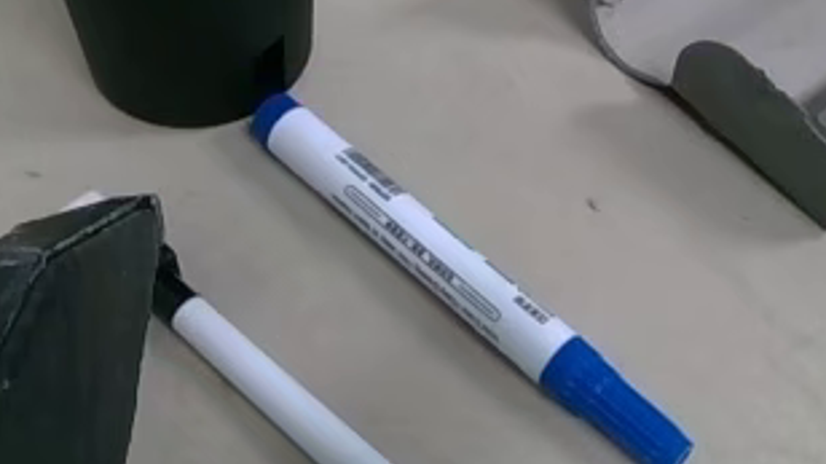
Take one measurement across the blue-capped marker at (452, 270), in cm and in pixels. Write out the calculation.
Actual span ≈ 12.1 cm
Opposite edges: (258, 108), (682, 463)
Apparent span = √((682 - 258)² + (463 - 108)²) = 553 px
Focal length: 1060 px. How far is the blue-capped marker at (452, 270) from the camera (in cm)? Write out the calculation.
Depth = focal length × actual span / apparent span = 1060 × 12.1 / 553 = 23.2 cm
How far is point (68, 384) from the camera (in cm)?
7.8
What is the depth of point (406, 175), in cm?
25.0
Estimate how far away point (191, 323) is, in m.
0.213
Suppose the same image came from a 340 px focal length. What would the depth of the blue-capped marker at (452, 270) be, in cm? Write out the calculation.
Depth = focal length × actual span / apparent span = 340 × 12.1 / 553 = 7.4 cm
